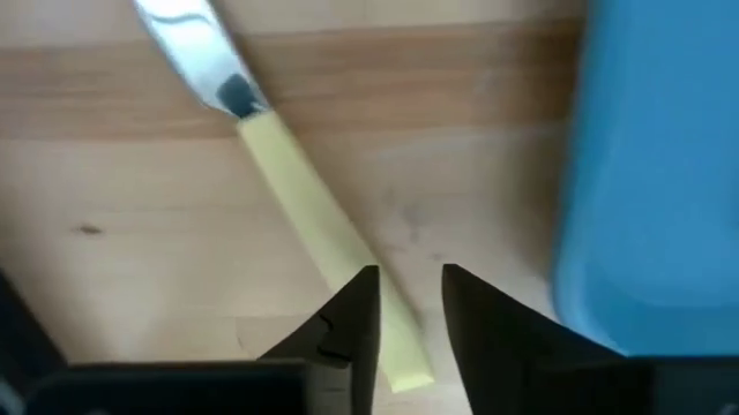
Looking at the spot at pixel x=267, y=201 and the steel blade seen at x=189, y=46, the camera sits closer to the steel blade seen at x=189, y=46.
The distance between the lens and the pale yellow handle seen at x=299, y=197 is 113 millimeters.
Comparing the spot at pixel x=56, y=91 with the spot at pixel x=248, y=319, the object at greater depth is the spot at pixel x=248, y=319.
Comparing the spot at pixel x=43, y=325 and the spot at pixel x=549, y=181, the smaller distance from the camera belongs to the spot at pixel x=549, y=181.
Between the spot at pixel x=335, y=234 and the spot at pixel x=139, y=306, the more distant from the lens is the spot at pixel x=139, y=306.
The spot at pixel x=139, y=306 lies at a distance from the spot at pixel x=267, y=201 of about 75 millimeters.
